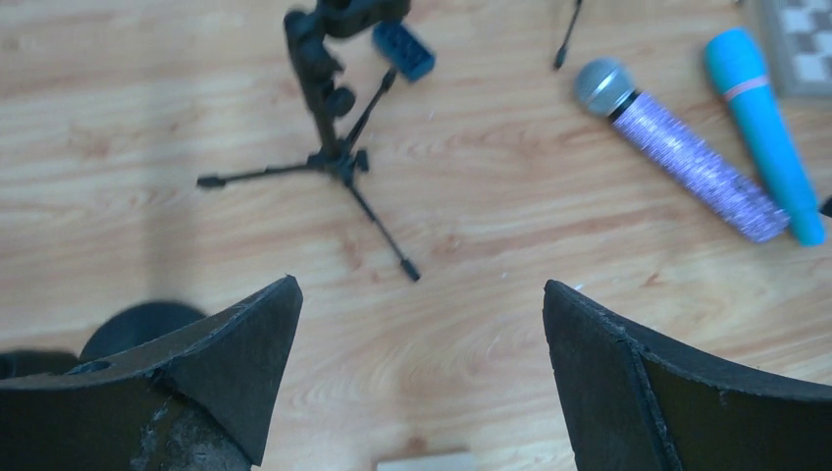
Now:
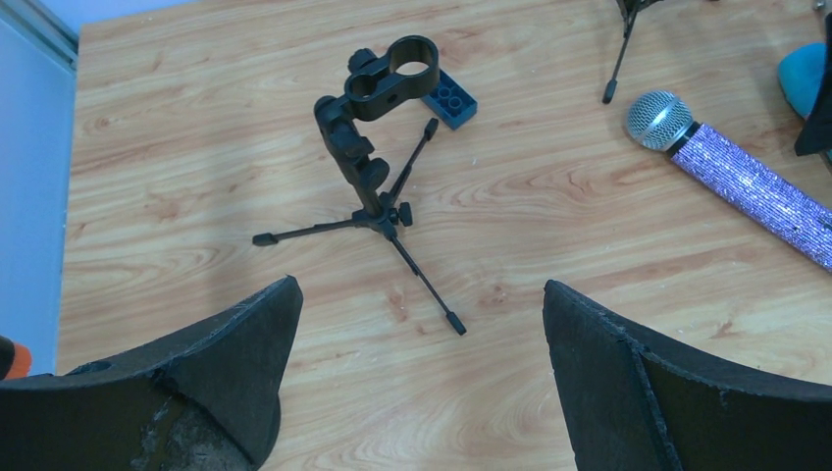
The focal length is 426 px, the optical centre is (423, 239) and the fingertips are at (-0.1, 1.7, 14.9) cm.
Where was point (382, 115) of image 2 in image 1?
[353, 35]
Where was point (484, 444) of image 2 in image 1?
[435, 385]
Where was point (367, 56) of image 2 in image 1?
out of view
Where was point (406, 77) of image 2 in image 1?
[380, 0]
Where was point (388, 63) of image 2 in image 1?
out of view
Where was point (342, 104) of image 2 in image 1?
[314, 20]
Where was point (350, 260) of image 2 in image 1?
[303, 207]
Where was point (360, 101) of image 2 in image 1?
[333, 19]
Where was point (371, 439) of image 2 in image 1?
[323, 383]
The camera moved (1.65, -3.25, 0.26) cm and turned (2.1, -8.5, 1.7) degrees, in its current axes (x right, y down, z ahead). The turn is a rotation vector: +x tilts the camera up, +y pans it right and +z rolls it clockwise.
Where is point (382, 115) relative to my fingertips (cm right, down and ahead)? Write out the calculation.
Match in image 1: (353, 35)
Lens distortion: small
Without the rotation = (353, 35) rotated by (-2.1, 8.5, -1.7) degrees = (412, 58)
Disparity in y = 58 - 115 = -57 px
Pixels from centre = 58 - 239 = -181 px
Depth = (focal length × move down - pixels from centre × move ahead) / disparity = (426 × (-3.25) - (-181) × 0.26) / (-57) = (-1384.5 - (-47.06)) / (-57) = -1337.44 / (-57) = 23.5 cm
Right of the camera = (x - centre x) × depth / focal length = (382 - 423) × 23.5 / 426 = -2.3 cm
Down from the camera = (y - centre y) × depth / focal length = (115 - 239) × 23.5 / 426 = -6.8 cm
From the fingertips = (right, down, depth) - fingertips = (-2.3, -6.8, 23.5) - (-0.1, 1.7, 14.9) = (-2.2, -8.5, 8.6) cm
If I closed now, would that point be between the fingertips? no
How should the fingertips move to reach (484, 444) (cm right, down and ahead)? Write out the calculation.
Match in image 1: (435, 385)
Lens distortion: small
Without the rotation = (435, 385) rotated by (-2.1, 8.5, -1.7) degrees = (504, 404)
Disparity in y = 404 - 444 = -40 px
Pixels from centre = 404 - 239 = 165 px
Depth = (focal length × move down - pixels from centre × move ahead) / disparity = (426 × (-3.25) - 165 × 0.26) / (-40) = (-1384.5 - 42.9) / (-40) = -1427.4 / (-40) = 35.7 cm
Right of the camera = (x - centre x) × depth / focal length = (484 - 423) × 35.7 / 426 = 5.1 cm
Down from the camera = (y - centre y) × depth / focal length = (444 - 239) × 35.7 / 426 = 17.2 cm
From the fingertips = (right, down, depth) - fingertips = (5.1, 17.2, 35.7) - (-0.1, 1.7, 14.9) = (5.2, 15.5, 20.8) cm
If I closed now, would that point be between the fingertips? no
